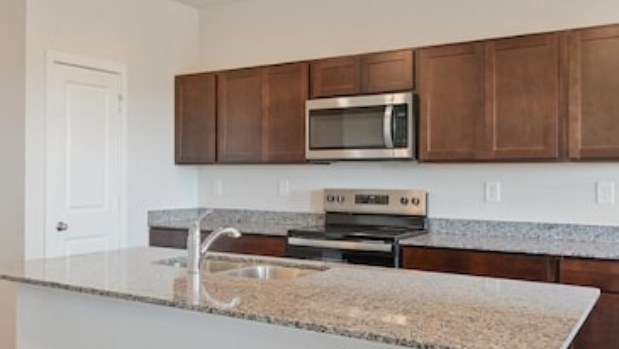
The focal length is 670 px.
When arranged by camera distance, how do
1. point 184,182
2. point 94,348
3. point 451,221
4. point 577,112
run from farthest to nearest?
point 184,182 > point 451,221 > point 577,112 > point 94,348

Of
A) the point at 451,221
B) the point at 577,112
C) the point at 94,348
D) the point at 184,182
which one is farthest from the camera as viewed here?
the point at 184,182

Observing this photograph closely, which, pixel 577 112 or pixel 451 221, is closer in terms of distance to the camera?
pixel 577 112

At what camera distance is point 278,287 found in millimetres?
2234

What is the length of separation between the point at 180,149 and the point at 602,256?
3034 mm

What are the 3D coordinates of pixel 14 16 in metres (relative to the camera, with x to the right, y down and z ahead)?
(-1.83, -0.99, 4.05)

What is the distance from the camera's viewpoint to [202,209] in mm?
5506

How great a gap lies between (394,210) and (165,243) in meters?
1.67

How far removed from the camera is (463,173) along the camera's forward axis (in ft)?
14.6

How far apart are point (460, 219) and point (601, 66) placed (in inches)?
48.2

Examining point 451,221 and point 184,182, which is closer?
point 451,221

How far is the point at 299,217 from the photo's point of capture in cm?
505

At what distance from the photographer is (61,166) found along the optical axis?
4.24 meters

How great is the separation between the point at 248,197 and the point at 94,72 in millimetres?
1537

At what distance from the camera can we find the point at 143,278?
7.66ft

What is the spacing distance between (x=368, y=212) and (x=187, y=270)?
2363mm

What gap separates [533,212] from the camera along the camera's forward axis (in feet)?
14.0

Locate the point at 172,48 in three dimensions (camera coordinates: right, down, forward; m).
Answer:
(-1.08, -0.99, 5.27)

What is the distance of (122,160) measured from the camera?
4.76m

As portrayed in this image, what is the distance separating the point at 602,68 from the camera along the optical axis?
3.77m

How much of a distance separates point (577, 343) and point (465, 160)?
3.87 feet

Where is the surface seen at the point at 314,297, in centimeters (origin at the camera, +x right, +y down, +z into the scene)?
(1, 38, 206)

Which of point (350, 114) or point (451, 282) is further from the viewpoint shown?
point (350, 114)
